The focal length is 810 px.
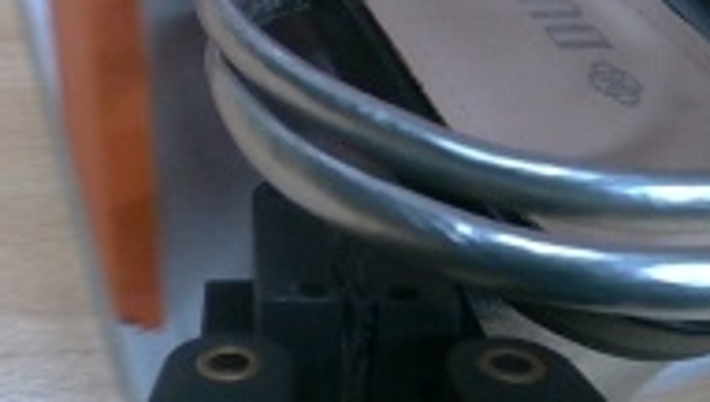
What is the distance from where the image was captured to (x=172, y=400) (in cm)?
6.9

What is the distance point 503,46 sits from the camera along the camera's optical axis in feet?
0.320

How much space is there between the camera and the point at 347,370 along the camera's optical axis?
0.277ft

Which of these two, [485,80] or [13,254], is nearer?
[485,80]

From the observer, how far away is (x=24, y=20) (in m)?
0.151

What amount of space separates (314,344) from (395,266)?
0.013 m

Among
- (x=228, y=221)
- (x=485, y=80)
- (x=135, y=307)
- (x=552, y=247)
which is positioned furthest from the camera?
(x=228, y=221)

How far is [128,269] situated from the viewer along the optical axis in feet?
0.370

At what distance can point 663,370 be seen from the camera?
15.8 centimetres

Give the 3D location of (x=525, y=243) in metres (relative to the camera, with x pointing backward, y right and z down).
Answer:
(-0.074, 0.015, 0.004)

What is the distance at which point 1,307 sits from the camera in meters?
0.123

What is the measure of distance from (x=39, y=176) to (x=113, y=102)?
4.4cm

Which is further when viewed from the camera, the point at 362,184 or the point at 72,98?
the point at 72,98

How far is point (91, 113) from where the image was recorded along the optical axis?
0.347 ft

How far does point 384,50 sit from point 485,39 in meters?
0.012

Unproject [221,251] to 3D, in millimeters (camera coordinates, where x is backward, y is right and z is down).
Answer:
(-134, -23, 8)

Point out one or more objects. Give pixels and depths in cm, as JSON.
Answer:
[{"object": "doubled silver strap", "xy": [600, 206], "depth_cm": 7.6}]

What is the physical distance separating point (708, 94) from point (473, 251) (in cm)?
4.3
